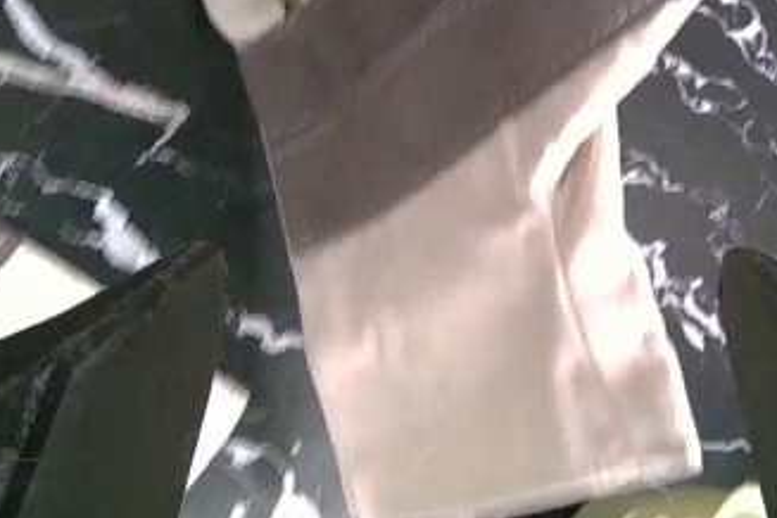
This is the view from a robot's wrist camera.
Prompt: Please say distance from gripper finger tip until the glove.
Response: About 11.3 cm

